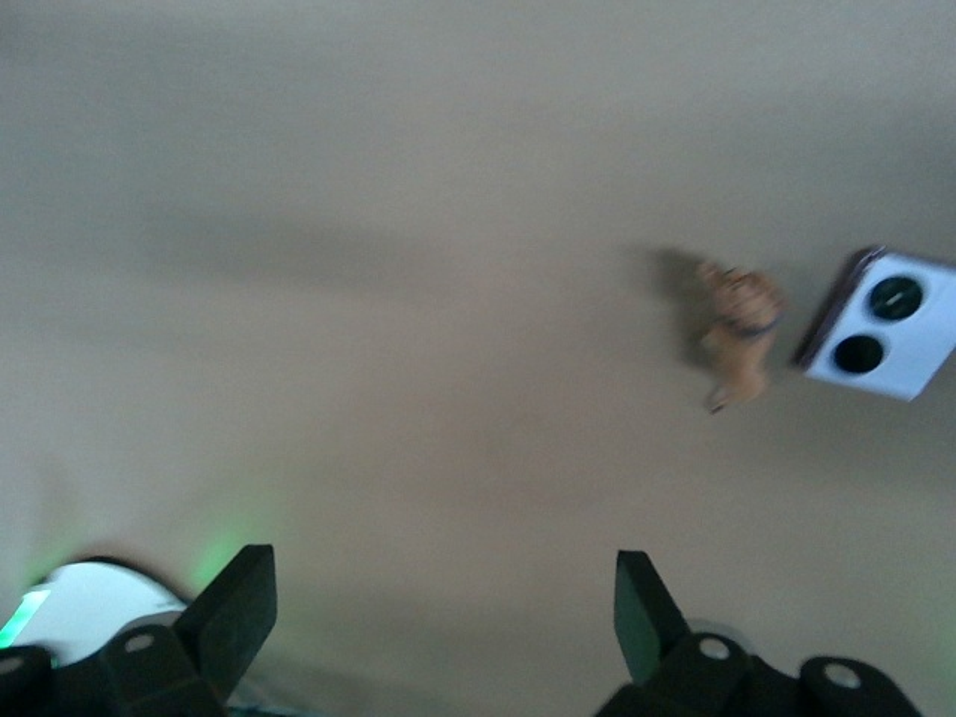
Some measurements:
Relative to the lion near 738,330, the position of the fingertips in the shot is lower.
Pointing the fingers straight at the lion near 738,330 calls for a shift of 14.6 centimeters right and 6.8 centimeters up.
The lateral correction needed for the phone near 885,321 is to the right.
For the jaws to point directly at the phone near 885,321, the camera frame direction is up.
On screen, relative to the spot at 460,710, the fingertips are higher.
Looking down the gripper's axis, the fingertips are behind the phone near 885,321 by 18.6 centimeters.
